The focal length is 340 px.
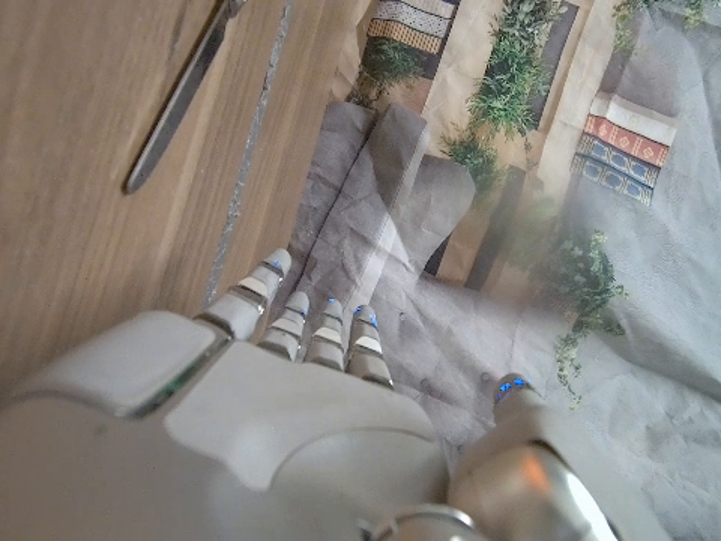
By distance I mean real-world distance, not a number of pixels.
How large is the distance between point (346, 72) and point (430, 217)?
0.25m

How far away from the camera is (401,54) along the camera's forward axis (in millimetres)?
548

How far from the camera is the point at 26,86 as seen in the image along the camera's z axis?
0.10 meters

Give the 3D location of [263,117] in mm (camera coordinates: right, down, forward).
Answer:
(-83, -120, 288)

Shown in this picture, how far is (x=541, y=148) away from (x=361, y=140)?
288mm

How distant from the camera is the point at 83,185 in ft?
0.41

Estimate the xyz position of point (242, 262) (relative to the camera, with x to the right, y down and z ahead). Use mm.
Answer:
(-116, -7, 327)

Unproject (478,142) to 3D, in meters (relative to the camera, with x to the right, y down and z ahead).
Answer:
(0.184, -0.185, 0.537)

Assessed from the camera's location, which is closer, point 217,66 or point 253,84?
point 217,66

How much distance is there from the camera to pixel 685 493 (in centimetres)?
52.9

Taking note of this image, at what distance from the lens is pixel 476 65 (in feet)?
1.81

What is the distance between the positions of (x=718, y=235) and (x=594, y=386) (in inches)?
11.97

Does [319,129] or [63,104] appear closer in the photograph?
[63,104]

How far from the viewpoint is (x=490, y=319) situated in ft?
1.84

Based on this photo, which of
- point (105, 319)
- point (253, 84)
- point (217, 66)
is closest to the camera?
point (105, 319)

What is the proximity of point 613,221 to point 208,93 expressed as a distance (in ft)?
1.99

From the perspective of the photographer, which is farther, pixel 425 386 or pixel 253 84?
pixel 425 386

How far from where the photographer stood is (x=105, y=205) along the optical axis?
13.8 cm

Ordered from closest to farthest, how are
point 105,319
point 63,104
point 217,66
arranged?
point 63,104 < point 105,319 < point 217,66

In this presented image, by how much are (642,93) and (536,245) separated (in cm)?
29.2

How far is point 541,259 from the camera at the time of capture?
533 millimetres

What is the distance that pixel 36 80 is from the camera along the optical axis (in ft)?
0.33
